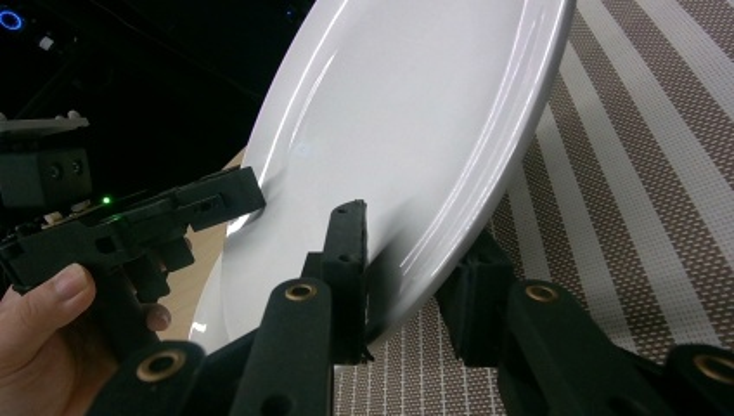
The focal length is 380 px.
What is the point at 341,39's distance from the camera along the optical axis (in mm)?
213

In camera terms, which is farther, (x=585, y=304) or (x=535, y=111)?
(x=585, y=304)

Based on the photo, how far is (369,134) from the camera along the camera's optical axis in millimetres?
167

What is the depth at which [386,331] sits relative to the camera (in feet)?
0.257

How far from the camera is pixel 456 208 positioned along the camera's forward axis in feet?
0.252

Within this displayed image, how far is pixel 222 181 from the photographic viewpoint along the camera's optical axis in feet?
0.648

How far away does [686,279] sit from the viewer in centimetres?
13.0

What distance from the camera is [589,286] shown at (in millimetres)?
153

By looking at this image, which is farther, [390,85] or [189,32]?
[189,32]

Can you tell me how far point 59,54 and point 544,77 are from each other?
193.0cm

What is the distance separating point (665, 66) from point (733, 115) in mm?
40

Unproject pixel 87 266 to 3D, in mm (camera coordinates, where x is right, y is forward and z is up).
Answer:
(-133, 179, -28)

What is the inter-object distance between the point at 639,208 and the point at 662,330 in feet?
0.158

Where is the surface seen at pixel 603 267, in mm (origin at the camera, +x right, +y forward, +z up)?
(96, 152, -24)

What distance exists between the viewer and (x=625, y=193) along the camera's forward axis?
0.158 m

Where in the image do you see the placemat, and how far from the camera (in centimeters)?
[639, 174], 15.7 centimeters

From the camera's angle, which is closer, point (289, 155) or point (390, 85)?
point (390, 85)

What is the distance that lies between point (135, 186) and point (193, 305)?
1.145 metres
